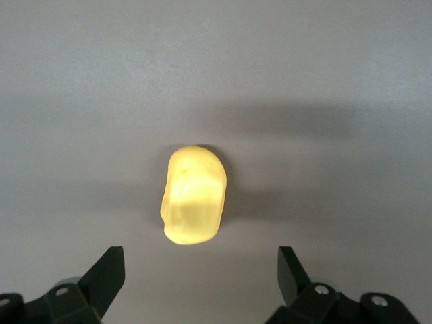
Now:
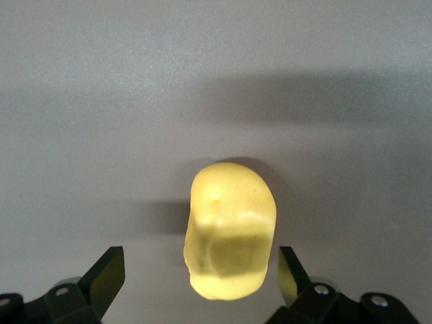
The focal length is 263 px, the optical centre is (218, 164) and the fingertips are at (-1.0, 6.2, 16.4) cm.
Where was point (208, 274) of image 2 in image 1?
[178, 224]
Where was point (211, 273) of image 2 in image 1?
[181, 223]
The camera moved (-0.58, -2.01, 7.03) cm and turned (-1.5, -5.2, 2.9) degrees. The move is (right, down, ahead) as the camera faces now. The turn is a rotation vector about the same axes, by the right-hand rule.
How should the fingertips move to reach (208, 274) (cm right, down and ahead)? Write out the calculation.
Match in image 1: (178, 224)
Lens distortion: small
Without the rotation = (178, 224) rotated by (1.5, 5.2, -2.9) degrees = (205, 218)
Parallax in y = 218 - 274 = -56 px
Pixels from centre = 218 - 164 = 54 px
Depth = (focal length · move down - pixels from centre · move ahead) / parallax = (263 · (-2.01) - 54 · 7.03) / (-56) = (-528.63 - 379.62) / (-56) = -908.25 / (-56) = 16.2 cm
Right of the camera = (x - centre x) · depth / focal length = (208 - 218) · 16.2 / 263 = -0.6 cm
Down from the camera = (y - centre y) · depth / focal length = (274 - 164) · 16.2 / 263 = 6.8 cm
From the fingertips = (right, down, depth) - fingertips = (-0.6, 6.8, 16.2) - (-1.0, 6.2, 16.4) = (0.4, 0.6, -0.2) cm
Between the fingers? yes
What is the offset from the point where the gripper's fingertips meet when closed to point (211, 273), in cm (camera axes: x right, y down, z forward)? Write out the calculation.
Match in image 1: (181, 223)
Lens distortion: small
Without the rotation = (181, 223) rotated by (1.5, 5.2, -2.9) degrees = (208, 217)
Parallax in y = 217 - 273 = -56 px
Pixels from centre = 217 - 164 = 53 px
Depth = (focal length · move down - pixels from centre · move ahead) / parallax = (263 · (-2.01) - 53 · 7.03) / (-56) = (-528.63 - 372.59) / (-56) = -901.22 / (-56) = 16.1 cm
Right of the camera = (x - centre x) · depth / focal length = (211 - 218) · 16.1 / 263 = -0.4 cm
Down from the camera = (y - centre y) · depth / focal length = (273 - 164) · 16.1 / 263 = 6.7 cm
From the fingertips = (right, down, depth) - fingertips = (-0.4, 6.7, 16.1) - (-1.0, 6.2, 16.4) = (0.6, 0.5, -0.3) cm
Between the fingers? yes
